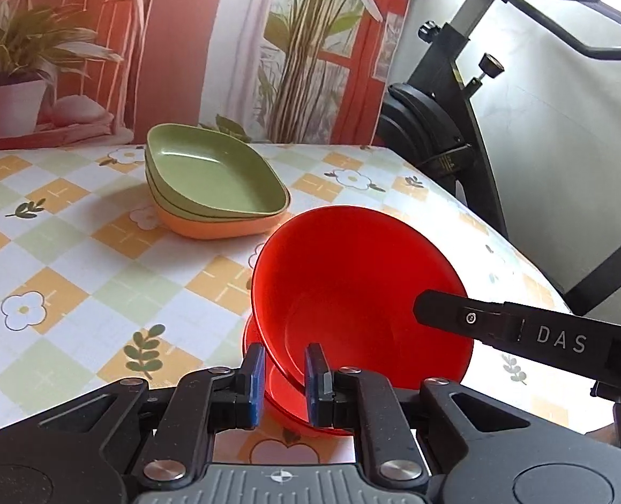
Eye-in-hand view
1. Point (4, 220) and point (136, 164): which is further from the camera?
Point (136, 164).
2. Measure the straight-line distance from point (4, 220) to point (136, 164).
Approx. 186 mm.
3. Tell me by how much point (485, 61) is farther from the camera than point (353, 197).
Approx. 182 mm.
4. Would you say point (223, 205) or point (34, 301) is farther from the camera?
Point (223, 205).
